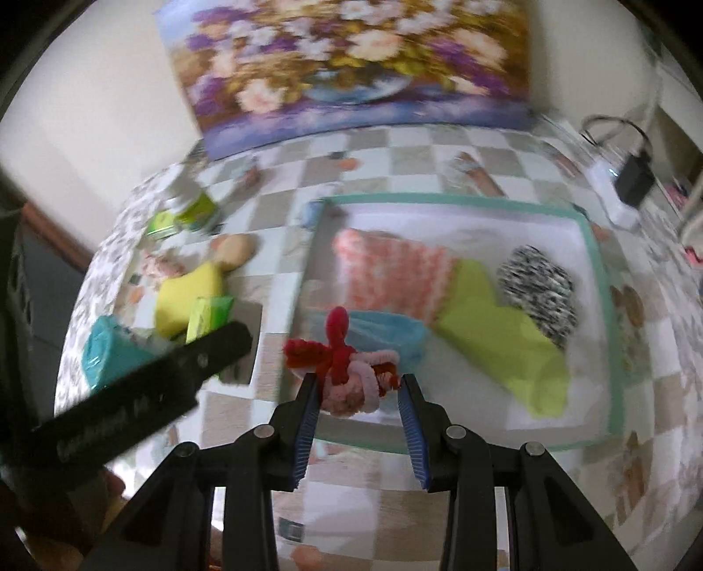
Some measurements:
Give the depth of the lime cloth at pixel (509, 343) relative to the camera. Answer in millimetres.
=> It's about 179 millimetres away.
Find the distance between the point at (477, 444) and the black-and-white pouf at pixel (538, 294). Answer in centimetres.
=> About 17.0 centimetres apart.
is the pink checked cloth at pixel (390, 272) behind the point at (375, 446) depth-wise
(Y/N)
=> Y
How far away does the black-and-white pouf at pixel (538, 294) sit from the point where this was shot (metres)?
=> 0.184 metres.
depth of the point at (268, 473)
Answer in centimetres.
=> It's roughly 6.2 centimetres from the lens.
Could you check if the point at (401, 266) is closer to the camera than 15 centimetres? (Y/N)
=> N
